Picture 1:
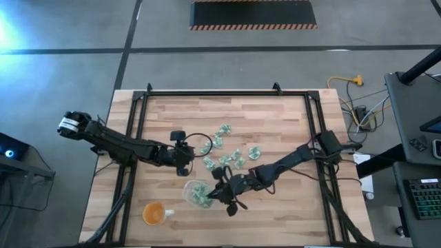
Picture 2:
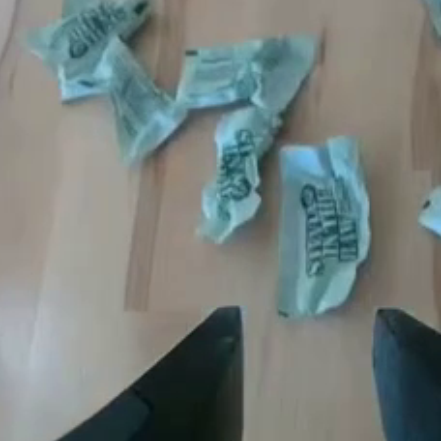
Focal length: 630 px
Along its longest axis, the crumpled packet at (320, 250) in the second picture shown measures 56 mm.
